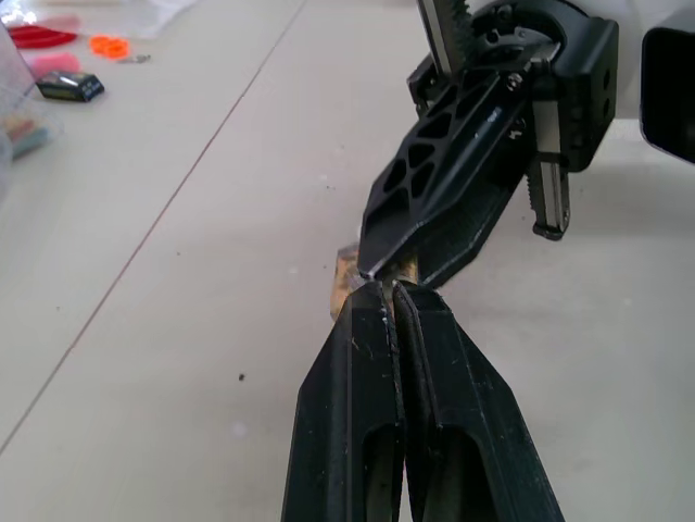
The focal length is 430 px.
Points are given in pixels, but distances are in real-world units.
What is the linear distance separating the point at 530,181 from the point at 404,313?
0.09 meters

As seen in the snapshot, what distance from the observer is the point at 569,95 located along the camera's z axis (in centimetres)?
11.4

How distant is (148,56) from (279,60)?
0.453ft

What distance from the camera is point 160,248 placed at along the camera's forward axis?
25.9cm

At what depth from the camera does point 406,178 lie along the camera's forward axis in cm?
11.5

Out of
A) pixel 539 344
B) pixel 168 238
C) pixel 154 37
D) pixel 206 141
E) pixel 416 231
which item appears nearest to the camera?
pixel 416 231

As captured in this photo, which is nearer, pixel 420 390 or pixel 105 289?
pixel 420 390

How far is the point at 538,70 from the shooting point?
11.7 cm

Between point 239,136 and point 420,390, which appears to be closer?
point 420,390

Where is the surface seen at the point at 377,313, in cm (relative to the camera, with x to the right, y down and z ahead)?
(0.5, 0.9, 7.6)

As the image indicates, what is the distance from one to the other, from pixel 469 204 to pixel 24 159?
34.2 centimetres

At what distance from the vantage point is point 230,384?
19.8 centimetres

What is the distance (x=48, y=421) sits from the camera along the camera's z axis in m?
0.19

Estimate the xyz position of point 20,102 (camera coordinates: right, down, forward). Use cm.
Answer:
(-27.4, -13.4, 35.5)

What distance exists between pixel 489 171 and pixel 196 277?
0.18 metres

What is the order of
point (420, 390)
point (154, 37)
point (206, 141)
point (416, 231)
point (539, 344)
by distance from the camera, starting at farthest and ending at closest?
point (154, 37)
point (206, 141)
point (539, 344)
point (416, 231)
point (420, 390)

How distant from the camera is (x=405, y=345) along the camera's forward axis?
0.244 feet

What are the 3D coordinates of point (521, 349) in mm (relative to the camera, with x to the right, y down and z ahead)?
(84, 42, 208)

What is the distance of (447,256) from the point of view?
11.5 centimetres

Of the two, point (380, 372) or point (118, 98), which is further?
point (118, 98)

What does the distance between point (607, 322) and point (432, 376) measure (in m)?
0.20

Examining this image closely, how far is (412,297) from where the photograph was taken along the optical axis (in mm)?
80

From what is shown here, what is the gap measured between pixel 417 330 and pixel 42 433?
193mm
